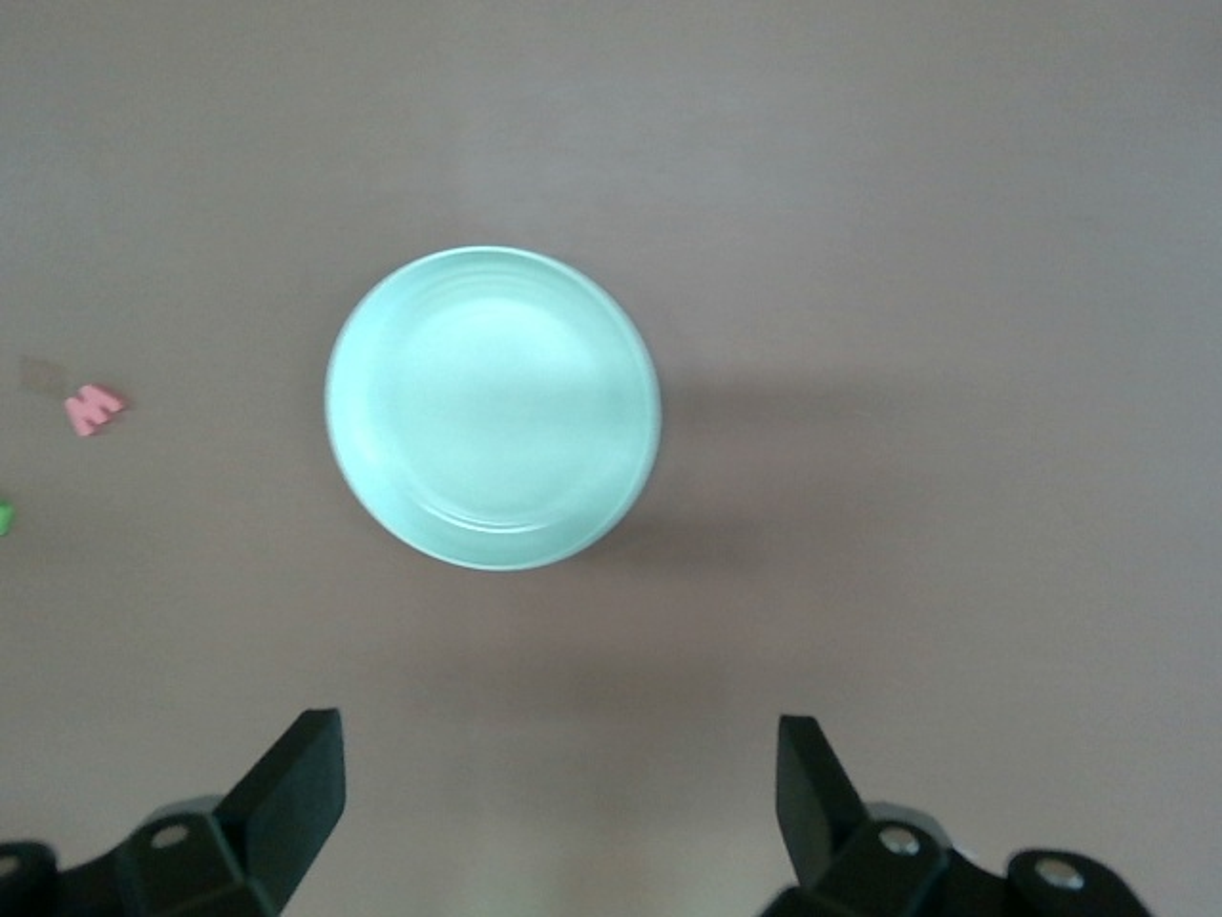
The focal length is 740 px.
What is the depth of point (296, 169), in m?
0.44
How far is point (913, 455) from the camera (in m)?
0.47
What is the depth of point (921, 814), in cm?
52.8
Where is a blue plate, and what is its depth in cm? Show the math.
Position in the image: (493, 405)
Edge pixels: (327, 407), (659, 407)
Size in the image = 659 − 327 = 332 px
True size ≈ 20.0 cm
Distance = focal length × true size ÷ size in the image = 740 × 20.0 ÷ 332 = 44.6 cm
